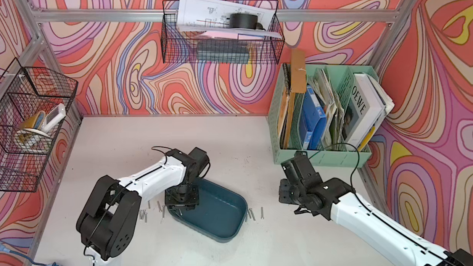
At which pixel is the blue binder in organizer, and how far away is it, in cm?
(313, 129), 95.5 cm
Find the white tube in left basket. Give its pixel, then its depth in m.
(53, 118), 0.755 m
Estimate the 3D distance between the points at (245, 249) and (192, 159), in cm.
37.8
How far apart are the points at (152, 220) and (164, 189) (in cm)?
34.6
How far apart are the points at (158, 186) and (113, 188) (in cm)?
9.4
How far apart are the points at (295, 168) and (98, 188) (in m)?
0.436
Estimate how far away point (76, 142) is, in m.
1.143
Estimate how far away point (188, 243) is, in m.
0.884
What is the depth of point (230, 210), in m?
0.945
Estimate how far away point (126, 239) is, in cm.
52.0
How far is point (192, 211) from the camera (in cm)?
93.6
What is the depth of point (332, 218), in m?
0.575
